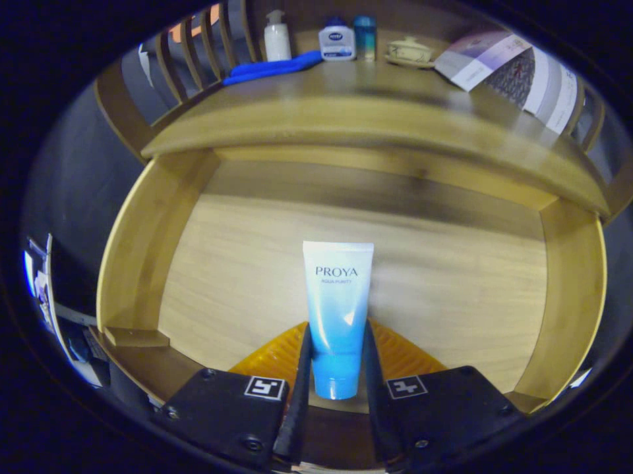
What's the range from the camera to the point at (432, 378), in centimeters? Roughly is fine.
5 centimeters
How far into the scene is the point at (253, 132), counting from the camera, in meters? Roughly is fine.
0.13 meters
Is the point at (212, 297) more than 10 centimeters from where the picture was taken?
yep
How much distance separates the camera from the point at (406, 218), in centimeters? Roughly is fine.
21 centimeters
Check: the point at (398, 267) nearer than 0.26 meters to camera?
yep
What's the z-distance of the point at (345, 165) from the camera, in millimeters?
249 millimeters
